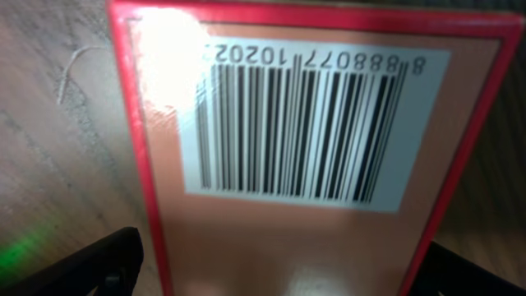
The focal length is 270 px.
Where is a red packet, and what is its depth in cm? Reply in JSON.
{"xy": [307, 107], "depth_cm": 4.1}
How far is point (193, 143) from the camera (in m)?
0.045
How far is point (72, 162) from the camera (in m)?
0.101
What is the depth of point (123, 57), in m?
0.039
